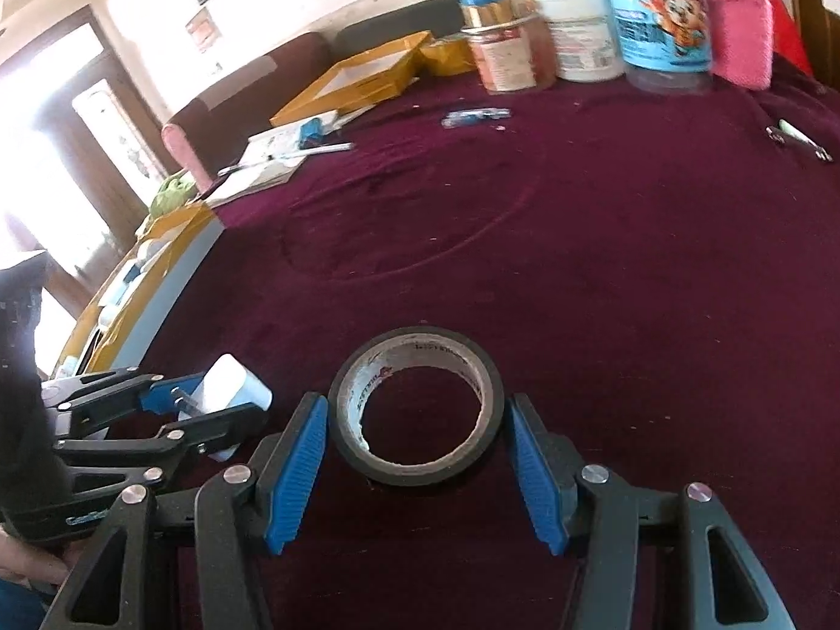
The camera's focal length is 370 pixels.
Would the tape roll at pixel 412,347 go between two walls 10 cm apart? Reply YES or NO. YES.
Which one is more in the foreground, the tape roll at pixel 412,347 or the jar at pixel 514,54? The tape roll.
